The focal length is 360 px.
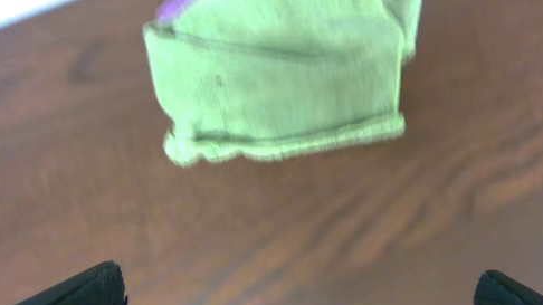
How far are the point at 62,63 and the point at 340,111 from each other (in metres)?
0.279

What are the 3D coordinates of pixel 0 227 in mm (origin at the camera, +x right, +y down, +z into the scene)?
(-233, 65, 326)

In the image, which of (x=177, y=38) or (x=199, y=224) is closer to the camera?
(x=177, y=38)

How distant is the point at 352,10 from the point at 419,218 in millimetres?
167

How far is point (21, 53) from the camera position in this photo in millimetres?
381

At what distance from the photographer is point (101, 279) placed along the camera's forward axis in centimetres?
8.8

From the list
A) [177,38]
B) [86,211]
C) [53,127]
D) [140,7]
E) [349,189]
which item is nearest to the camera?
[177,38]

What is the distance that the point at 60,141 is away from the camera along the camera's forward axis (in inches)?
13.51

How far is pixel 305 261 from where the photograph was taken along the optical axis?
0.280 meters

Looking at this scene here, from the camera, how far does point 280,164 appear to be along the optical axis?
1.005 ft

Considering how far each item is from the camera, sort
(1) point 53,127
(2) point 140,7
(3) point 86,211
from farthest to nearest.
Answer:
(2) point 140,7 → (1) point 53,127 → (3) point 86,211

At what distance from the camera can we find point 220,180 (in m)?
0.310

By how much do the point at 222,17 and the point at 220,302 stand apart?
0.214m

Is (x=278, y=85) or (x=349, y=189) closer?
(x=278, y=85)

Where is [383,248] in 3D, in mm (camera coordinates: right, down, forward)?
(88, 75, 274)

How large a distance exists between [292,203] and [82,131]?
0.672ft

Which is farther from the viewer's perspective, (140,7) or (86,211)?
(140,7)

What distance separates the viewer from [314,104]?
10.66 inches

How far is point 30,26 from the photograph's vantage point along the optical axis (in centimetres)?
39.0

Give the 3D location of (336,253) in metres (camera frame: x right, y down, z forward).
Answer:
(0.051, 0.079, 0.278)

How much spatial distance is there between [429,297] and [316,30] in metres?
0.214

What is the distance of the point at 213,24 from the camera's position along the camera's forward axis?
266 mm

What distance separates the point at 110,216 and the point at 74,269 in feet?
0.165
